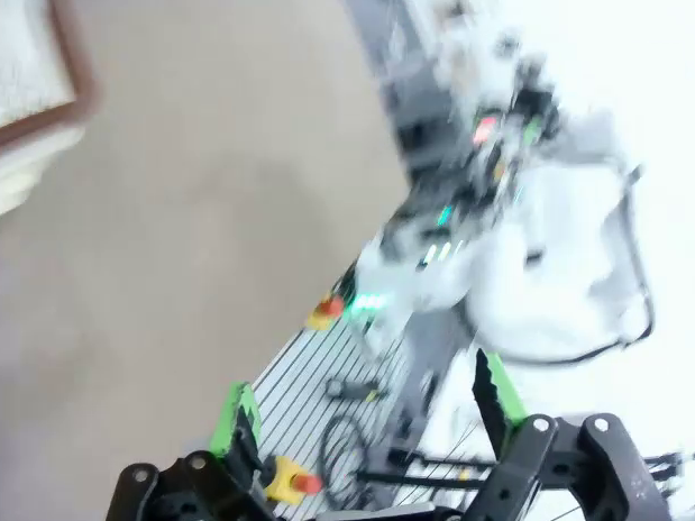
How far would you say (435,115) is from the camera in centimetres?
243.1

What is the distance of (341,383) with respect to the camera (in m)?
0.860

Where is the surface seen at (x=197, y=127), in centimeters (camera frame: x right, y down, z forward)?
(-18.9, -16.8, 47.1)

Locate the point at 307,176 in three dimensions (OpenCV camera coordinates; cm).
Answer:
(-6.6, -13.6, 65.1)

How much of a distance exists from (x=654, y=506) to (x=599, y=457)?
24 mm

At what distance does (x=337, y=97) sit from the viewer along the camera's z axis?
75.3 cm

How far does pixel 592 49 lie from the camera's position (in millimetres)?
2648

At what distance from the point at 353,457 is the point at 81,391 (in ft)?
2.375

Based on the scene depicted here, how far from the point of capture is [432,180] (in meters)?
2.710

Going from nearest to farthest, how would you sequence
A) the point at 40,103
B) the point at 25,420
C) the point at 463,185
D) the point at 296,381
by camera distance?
the point at 40,103 → the point at 25,420 → the point at 296,381 → the point at 463,185

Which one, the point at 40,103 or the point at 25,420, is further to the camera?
the point at 25,420

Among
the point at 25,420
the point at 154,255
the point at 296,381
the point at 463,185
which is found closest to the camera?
the point at 25,420

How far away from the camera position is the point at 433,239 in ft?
9.990

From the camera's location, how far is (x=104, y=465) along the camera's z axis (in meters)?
0.323

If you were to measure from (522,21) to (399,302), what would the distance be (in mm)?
3170

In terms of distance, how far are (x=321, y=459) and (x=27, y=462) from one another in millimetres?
652

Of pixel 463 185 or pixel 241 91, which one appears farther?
pixel 463 185

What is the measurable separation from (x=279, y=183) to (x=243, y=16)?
0.282 metres

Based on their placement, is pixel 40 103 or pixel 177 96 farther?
pixel 177 96

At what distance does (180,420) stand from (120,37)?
0.452 meters

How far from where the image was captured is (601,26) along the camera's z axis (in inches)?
98.57

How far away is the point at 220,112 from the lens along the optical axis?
507mm

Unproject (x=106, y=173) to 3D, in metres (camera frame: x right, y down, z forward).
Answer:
(-0.251, -0.091, 0.367)
